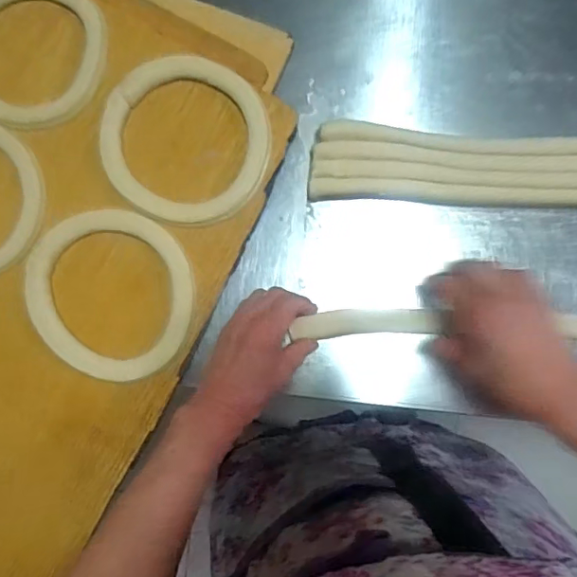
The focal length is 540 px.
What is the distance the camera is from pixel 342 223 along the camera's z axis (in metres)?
0.536

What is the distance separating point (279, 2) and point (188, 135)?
17.8cm

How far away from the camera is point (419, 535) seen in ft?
1.223

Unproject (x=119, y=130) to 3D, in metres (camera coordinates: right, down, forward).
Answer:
(-0.168, -0.157, 0.533)

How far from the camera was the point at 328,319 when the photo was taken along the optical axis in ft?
1.674

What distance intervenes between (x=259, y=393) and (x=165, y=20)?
395 mm

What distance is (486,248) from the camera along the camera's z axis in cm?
52.7

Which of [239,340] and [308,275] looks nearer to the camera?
[239,340]

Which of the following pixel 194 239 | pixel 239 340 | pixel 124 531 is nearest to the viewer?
pixel 124 531

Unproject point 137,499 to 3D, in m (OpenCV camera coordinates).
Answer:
(-0.106, 0.148, 0.370)

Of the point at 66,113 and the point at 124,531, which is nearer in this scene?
the point at 124,531

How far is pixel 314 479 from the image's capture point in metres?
0.491

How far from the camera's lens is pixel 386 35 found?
0.547 metres

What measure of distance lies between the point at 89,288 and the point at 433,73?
0.405m

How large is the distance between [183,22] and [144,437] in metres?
0.419

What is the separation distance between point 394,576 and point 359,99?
0.435m

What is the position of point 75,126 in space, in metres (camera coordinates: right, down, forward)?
(-0.221, -0.168, 0.554)

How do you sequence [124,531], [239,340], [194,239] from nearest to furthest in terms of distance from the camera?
[124,531] < [239,340] < [194,239]

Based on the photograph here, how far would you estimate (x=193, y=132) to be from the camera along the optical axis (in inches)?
20.95

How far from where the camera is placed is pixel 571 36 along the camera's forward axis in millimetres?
531

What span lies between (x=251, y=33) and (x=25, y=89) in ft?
0.786

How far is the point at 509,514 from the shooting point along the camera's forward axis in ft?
1.456
